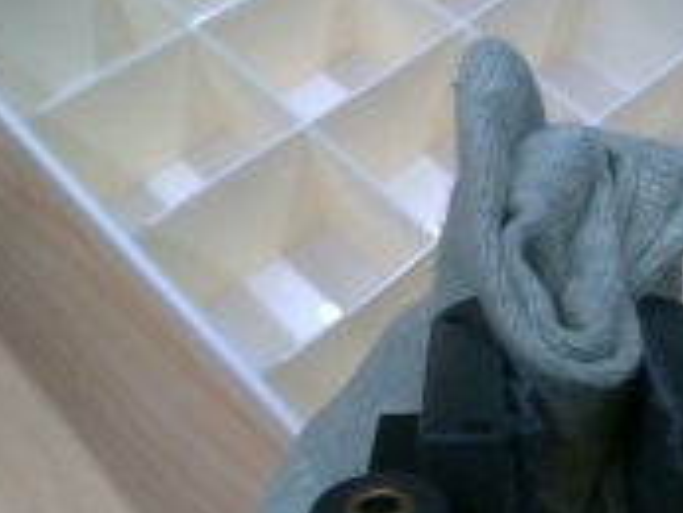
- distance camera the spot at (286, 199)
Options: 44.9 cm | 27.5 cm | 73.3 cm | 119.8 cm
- 27.5 cm
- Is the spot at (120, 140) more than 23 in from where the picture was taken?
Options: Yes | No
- No
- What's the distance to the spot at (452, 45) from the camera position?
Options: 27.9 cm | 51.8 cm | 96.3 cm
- 27.9 cm
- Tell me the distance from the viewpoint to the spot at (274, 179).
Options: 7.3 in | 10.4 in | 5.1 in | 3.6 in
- 10.4 in
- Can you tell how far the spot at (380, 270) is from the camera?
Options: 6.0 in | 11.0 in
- 11.0 in
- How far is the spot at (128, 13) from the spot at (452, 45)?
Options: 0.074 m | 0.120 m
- 0.120 m
